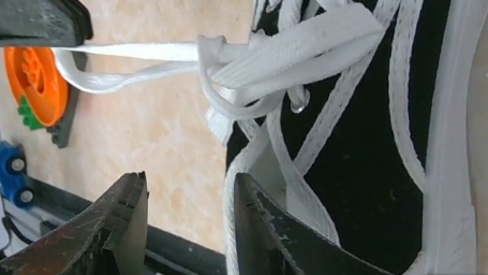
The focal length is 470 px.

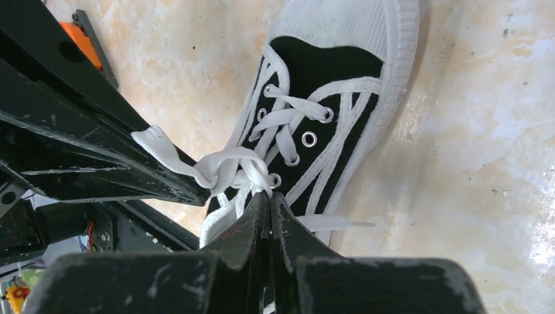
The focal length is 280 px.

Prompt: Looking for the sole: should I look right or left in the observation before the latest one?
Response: right

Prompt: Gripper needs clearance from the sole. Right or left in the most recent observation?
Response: left

